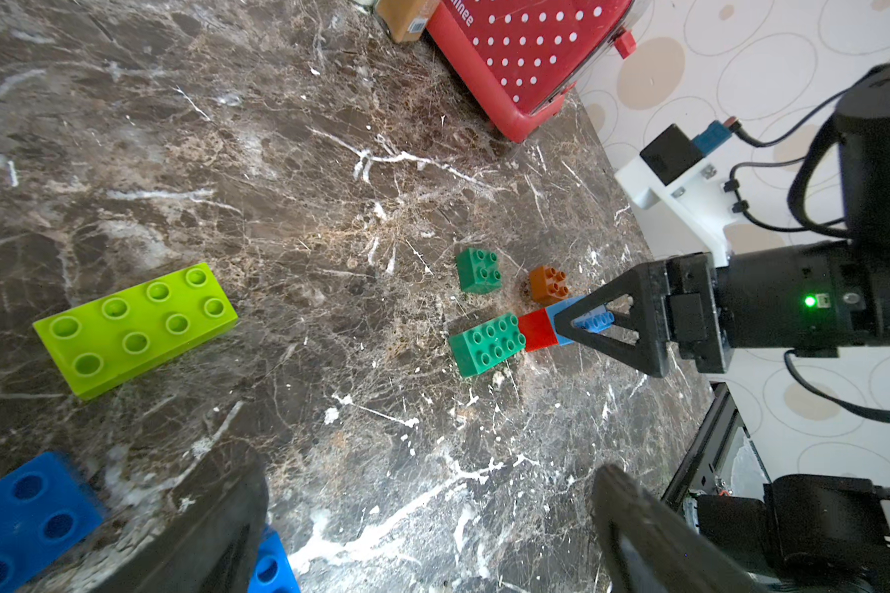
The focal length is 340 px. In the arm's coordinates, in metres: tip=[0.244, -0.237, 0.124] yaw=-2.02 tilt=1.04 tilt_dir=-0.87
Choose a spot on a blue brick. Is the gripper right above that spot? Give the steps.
Blue brick: pixel (34, 506)
Spot straight below the gripper: (303, 472)
Gap right in the image ≈ -0.096 m
Gap up in the image ≈ -0.008 m
Image right, in the arm's axes = (cos(yaw), sin(yaw)) = (cos(-2.02), sin(-2.02)) = (-0.434, -0.901)
Image up, in the arm's axes = (-sin(yaw), cos(yaw)) = (0.901, -0.434)
Move = gap right · image right + gap up · image up = -0.096 · (-0.434, -0.901) + (-0.008) · (0.901, -0.434) = (0.034, 0.090) m
Goal = tip + move = (0.244, -0.237) + (0.034, 0.090) = (0.278, -0.147) m
Length of the move = √(0.034² + 0.090²) = 0.096 m
Lined up (within 0.02 m)? 0.096 ≥ 0.02, so no
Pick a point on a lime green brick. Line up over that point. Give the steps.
Lime green brick: pixel (114, 337)
Spot straight below the gripper: (303, 472)
Gap right in the image ≈ -0.092 m
Gap up in the image ≈ 0.050 m
Image right, in the arm's axes = (cos(yaw), sin(yaw)) = (cos(-2.02), sin(-2.02)) = (-0.434, -0.901)
Image up, in the arm's axes = (-sin(yaw), cos(yaw)) = (0.901, -0.434)
Move = gap right · image right + gap up · image up = -0.092 · (-0.434, -0.901) + 0.050 · (0.901, -0.434) = (0.085, 0.061) m
Goal = tip + move = (0.244, -0.237) + (0.085, 0.061) = (0.329, -0.176) m
Length of the move = √(0.085² + 0.061²) = 0.105 m
Lined up to begin with (within 0.02 m)? 0.105 ≥ 0.02, so no
